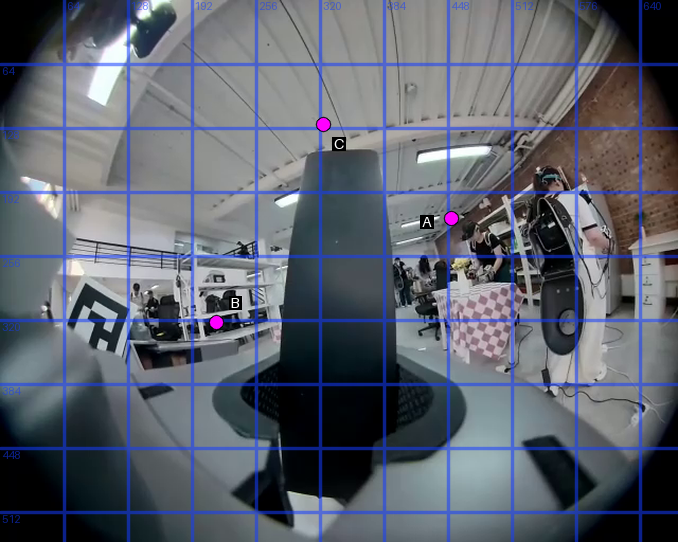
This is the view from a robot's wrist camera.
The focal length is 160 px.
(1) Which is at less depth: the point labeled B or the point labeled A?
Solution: The point labeled B
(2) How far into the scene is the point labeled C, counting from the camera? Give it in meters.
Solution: 1.48 m
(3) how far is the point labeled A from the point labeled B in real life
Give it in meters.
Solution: 6.93 m
